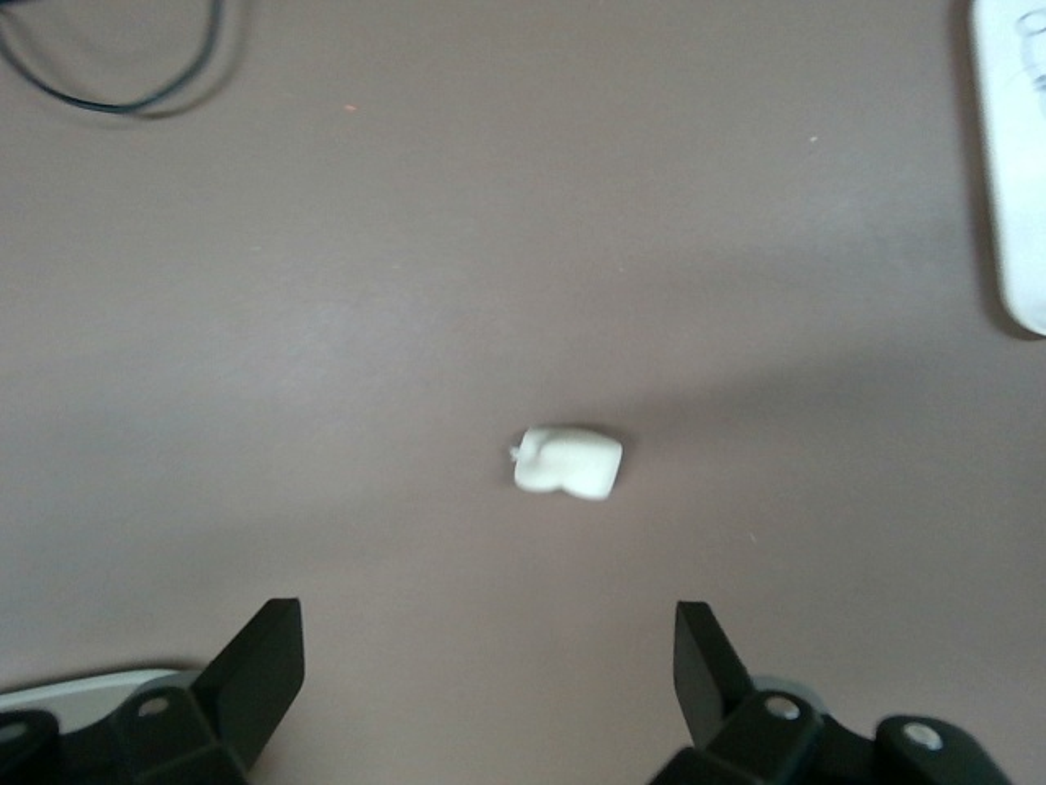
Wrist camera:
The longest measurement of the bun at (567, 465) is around three inches.
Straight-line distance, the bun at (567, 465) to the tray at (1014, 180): twelve inches.
